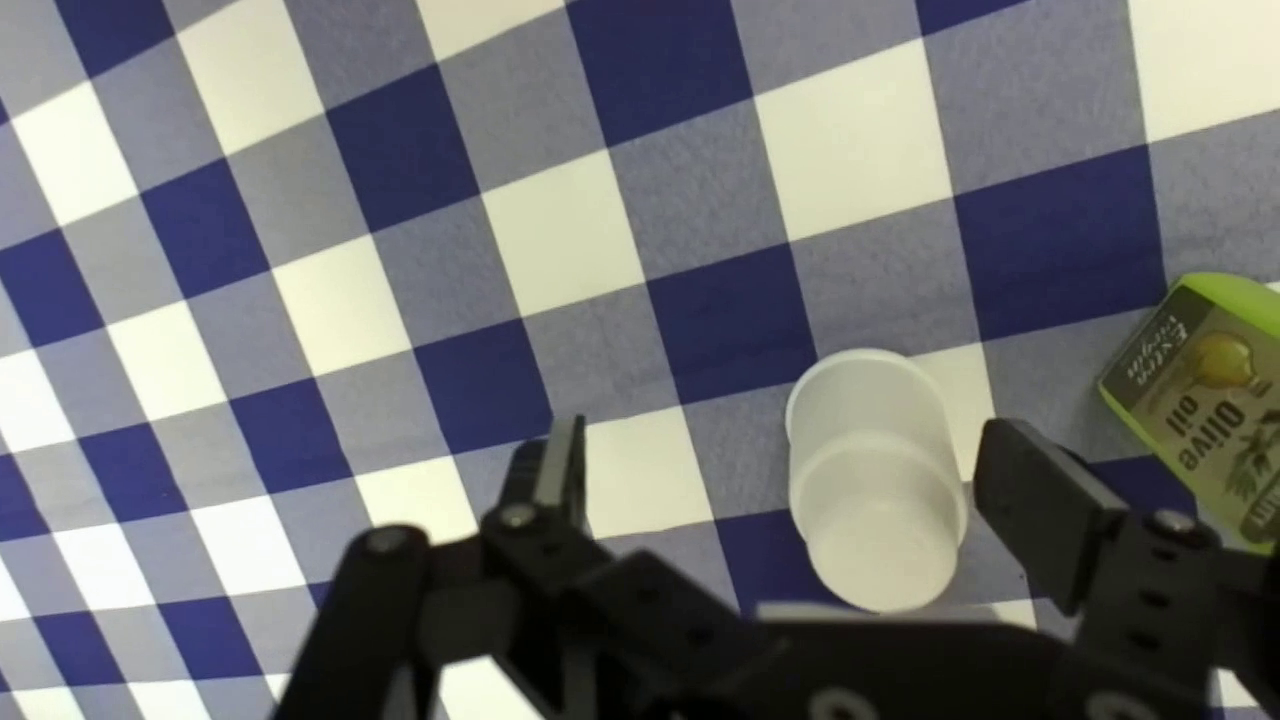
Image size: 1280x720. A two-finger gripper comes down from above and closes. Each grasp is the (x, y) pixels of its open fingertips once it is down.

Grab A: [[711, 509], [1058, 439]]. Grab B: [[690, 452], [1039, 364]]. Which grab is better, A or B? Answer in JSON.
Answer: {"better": "A", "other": "slips"}

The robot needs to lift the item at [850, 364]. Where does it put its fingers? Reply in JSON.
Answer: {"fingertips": [[746, 466], [1003, 467]]}

